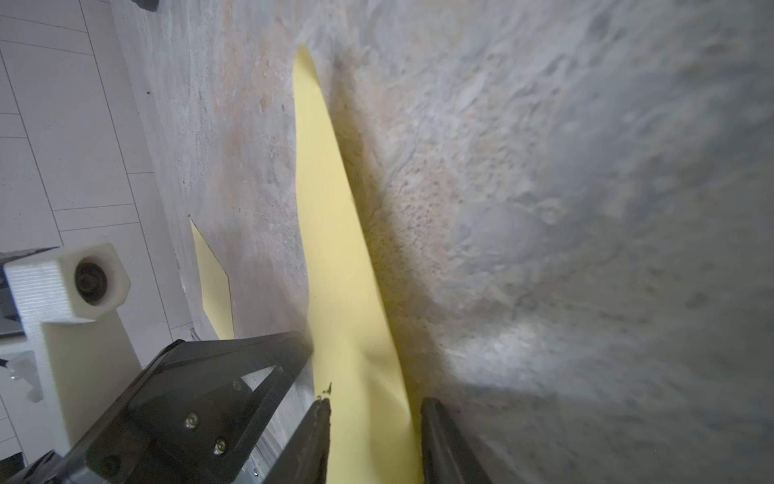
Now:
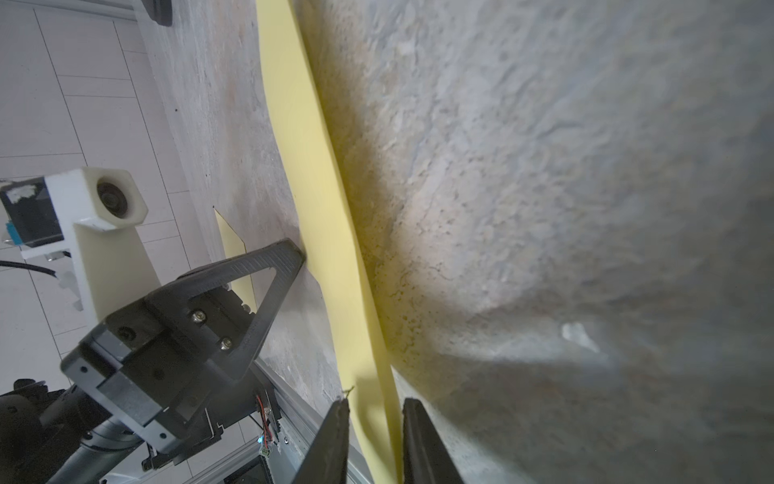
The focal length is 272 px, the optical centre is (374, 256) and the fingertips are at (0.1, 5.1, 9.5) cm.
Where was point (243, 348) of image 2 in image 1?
[239, 448]
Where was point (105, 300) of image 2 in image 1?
[75, 405]
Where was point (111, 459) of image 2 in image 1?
out of view
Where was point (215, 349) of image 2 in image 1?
[208, 454]
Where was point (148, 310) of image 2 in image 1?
[134, 421]
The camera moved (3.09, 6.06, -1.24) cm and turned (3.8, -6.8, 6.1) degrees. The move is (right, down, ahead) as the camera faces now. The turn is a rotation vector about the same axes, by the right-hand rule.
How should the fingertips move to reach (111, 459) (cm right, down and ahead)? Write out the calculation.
Same point in image 1: out of view, so can't triangulate
Estimated depth ≈ 17.1 cm
Right of the camera ≈ -16.7 cm
Down from the camera ≈ 11.9 cm
Offset = (right, down, depth) - fingertips = (-16.7, 11.9, 17.1) - (0.1, 5.1, 9.5) = (-16.8, 6.8, 7.6) cm
Between the fingers? no
